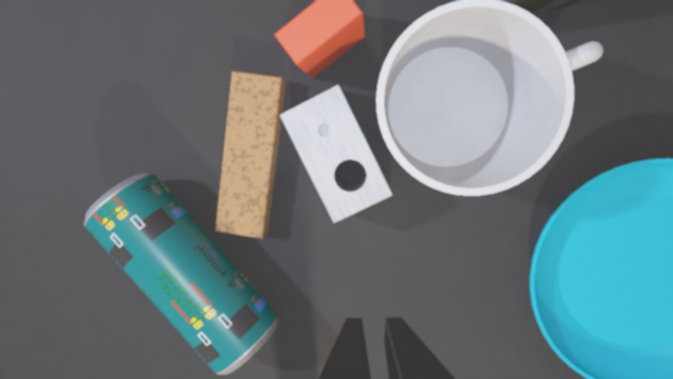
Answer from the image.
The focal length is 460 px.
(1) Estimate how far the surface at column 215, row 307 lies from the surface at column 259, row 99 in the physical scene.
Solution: approximately 13 centimetres
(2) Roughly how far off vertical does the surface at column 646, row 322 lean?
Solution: approximately 90 degrees
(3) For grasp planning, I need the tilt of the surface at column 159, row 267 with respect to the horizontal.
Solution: approximately 7 degrees
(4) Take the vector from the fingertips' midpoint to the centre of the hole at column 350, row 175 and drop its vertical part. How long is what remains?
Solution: approximately 2 centimetres
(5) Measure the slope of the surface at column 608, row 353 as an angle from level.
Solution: approximately 24 degrees
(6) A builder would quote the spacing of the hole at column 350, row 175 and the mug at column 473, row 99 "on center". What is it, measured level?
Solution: approximately 7 centimetres
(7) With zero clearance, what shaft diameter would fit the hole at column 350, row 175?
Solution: approximately 2 centimetres
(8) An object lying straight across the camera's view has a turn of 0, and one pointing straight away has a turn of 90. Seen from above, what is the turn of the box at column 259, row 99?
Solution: approximately 82 degrees
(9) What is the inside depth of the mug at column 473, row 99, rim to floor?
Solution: approximately 8 centimetres
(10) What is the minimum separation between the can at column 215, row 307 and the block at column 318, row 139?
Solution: approximately 7 centimetres
